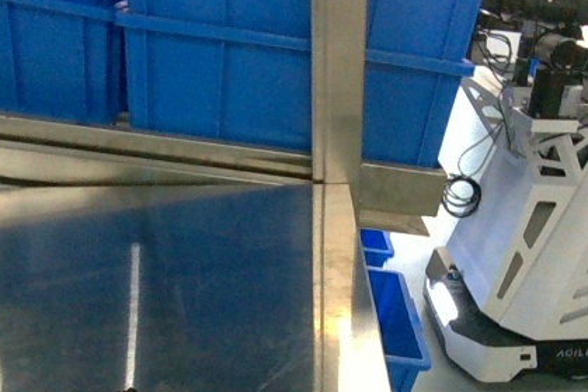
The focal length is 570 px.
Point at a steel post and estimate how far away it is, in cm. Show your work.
Location: (341, 56)
Endpoints: (313, 57), (365, 57)
Apparent size = 365 - 313 = 52 px
Actual size ≈ 6.2 cm
Depth = focal length · actual size / apparent size = 570 · 6.2 / 52 = 68.0 cm
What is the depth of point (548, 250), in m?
1.430
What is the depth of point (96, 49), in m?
0.799
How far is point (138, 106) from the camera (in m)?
0.795
